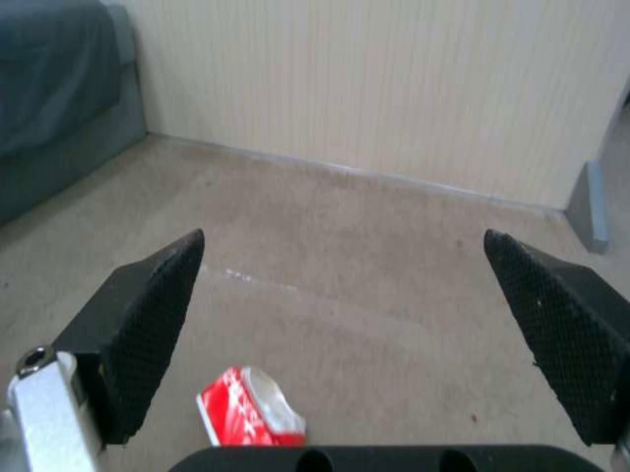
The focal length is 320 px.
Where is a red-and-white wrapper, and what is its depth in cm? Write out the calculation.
Location: (246, 410)
Opposite edges: (197, 406), (289, 406)
Size in the image = 289 - 197 = 92 px
Actual size ~ 12.2 cm
Depth = focal length * actual size / size in the image = 320 * 12.2 / 92 = 42.4 cm
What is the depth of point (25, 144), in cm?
65.2
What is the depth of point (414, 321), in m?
0.560
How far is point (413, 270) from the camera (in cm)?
65.9
